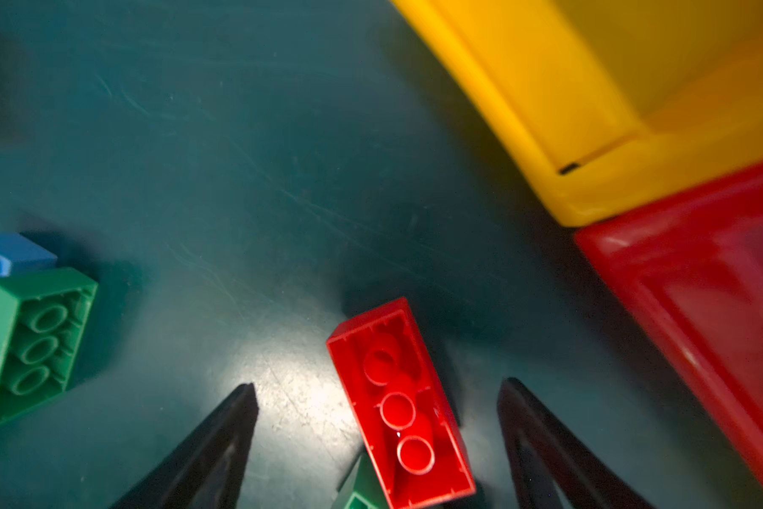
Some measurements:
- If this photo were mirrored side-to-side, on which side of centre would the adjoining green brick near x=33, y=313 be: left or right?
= right
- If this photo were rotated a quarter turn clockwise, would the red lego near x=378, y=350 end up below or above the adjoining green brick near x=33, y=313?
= below
